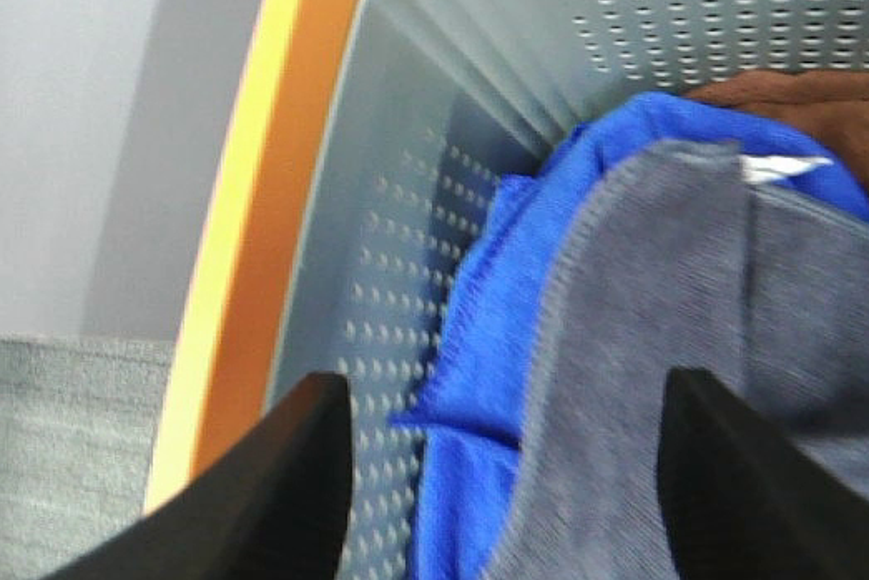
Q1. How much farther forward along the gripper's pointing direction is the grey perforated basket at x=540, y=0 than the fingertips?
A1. 143 mm.

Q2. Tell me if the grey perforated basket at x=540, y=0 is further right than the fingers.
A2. Yes.

